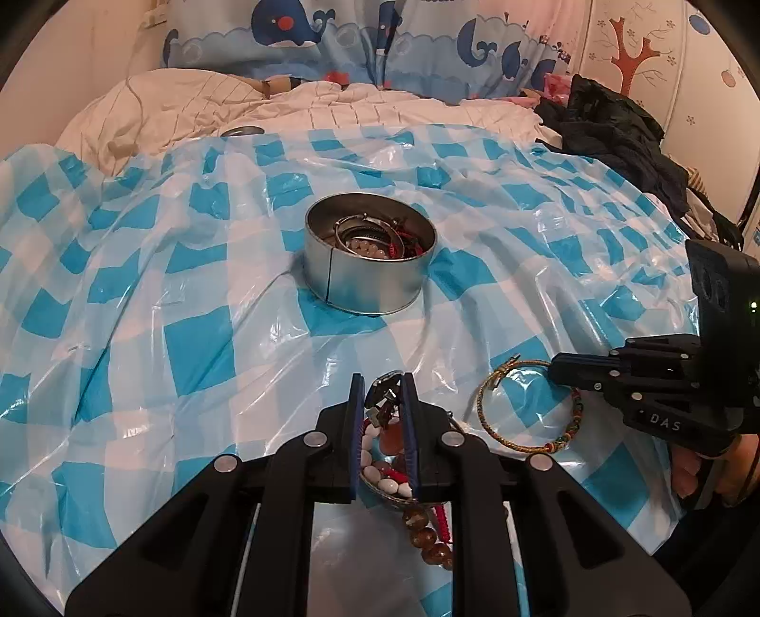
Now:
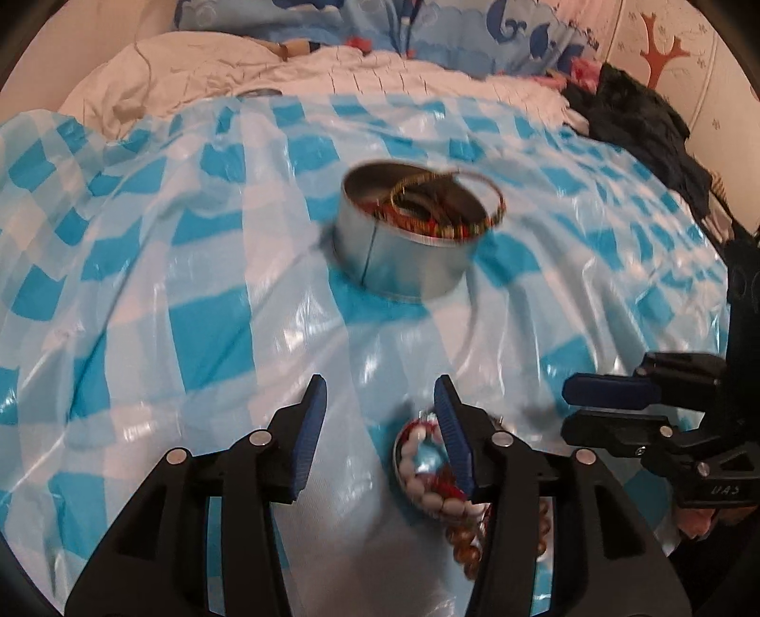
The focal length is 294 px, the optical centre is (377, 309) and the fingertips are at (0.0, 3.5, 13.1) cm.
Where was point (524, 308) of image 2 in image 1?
[476, 316]
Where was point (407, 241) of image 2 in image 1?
[363, 264]
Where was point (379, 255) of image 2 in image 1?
[339, 277]
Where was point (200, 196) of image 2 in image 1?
[190, 231]
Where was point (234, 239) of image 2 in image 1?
[219, 267]
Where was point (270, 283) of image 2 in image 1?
[249, 304]
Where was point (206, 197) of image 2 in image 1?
[195, 232]
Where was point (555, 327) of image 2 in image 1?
[510, 331]
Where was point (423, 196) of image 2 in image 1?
[384, 223]
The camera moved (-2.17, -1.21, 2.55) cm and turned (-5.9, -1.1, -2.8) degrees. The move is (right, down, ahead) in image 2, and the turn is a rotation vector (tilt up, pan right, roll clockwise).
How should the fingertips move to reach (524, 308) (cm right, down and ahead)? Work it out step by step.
In image 1: (476, 316)
Lens distortion: too large to triangulate
Estimated depth ≈ 18.1 cm
Right of the camera ≈ 10.0 cm
Down from the camera ≈ -0.1 cm
From the fingertips = (right, down, depth) - fingertips = (10.0, -0.1, 18.1) - (0.0, 3.5, 13.1) = (10.0, -3.6, 5.0) cm
Between the fingers? no
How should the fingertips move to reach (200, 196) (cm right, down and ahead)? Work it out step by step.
In image 1: (190, 231)
Lens distortion: too large to triangulate
Estimated depth ≈ 20.5 cm
Right of the camera ≈ -15.3 cm
Down from the camera ≈ -9.8 cm
From the fingertips = (right, down, depth) - fingertips = (-15.3, -9.8, 20.5) - (0.0, 3.5, 13.1) = (-15.3, -13.3, 7.4) cm
Between the fingers? no
